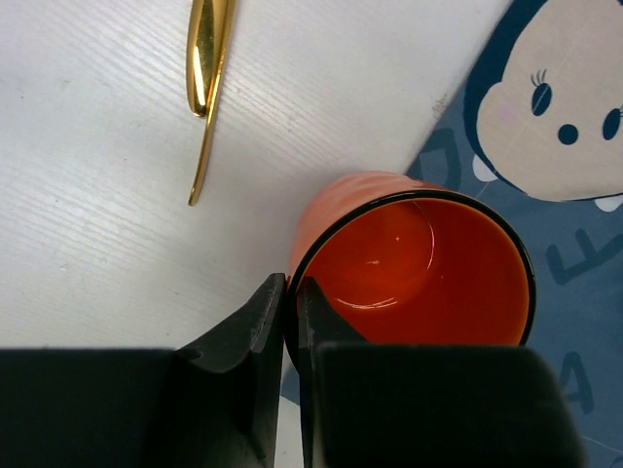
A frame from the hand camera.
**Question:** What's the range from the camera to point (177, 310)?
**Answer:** ~8.8 inches

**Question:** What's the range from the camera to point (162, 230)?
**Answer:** ~8.3 inches

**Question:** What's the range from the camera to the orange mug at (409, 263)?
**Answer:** ~8.0 inches

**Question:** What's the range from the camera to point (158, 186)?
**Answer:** ~8.0 inches

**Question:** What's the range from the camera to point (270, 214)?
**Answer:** ~8.6 inches

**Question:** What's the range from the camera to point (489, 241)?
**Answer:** ~5.8 inches

